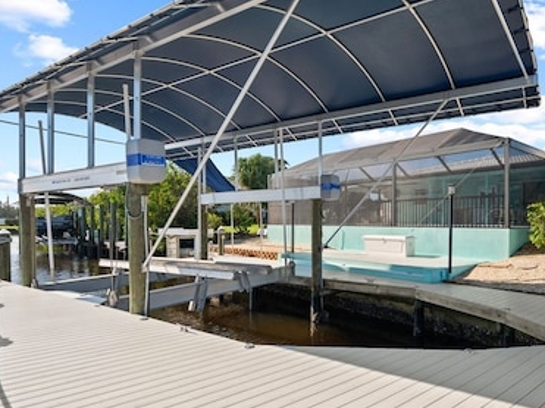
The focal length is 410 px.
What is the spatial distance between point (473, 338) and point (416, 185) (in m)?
6.45

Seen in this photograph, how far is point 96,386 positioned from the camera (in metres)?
3.26

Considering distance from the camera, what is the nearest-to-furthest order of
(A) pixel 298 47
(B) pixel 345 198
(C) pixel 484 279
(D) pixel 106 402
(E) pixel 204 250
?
(D) pixel 106 402 → (A) pixel 298 47 → (C) pixel 484 279 → (E) pixel 204 250 → (B) pixel 345 198

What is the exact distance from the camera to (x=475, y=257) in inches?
410

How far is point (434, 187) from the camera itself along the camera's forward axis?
12.1 metres

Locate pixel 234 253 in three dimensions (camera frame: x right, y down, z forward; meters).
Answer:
(-1.31, 1.87, 15.68)

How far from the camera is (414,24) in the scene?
17.3 ft

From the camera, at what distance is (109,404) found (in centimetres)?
292

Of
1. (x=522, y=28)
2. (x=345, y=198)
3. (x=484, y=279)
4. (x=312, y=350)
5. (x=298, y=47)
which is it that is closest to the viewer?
(x=312, y=350)

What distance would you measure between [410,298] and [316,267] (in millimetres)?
2127

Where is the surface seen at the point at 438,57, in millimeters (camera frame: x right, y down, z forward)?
(2470, -2163, 5843)

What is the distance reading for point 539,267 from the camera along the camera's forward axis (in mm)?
8381

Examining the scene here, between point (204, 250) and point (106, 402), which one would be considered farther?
point (204, 250)

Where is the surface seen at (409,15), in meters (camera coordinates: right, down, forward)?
(1.77, -2.41, 5.14)

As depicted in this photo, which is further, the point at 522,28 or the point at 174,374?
the point at 522,28

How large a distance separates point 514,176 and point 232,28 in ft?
28.2

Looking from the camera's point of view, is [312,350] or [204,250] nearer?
[312,350]

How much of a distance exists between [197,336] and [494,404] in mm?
3087

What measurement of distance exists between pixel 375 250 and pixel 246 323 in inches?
204

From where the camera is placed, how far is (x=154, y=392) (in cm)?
307

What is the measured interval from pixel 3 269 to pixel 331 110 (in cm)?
735

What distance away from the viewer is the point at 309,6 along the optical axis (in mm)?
5328

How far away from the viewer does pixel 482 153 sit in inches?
416
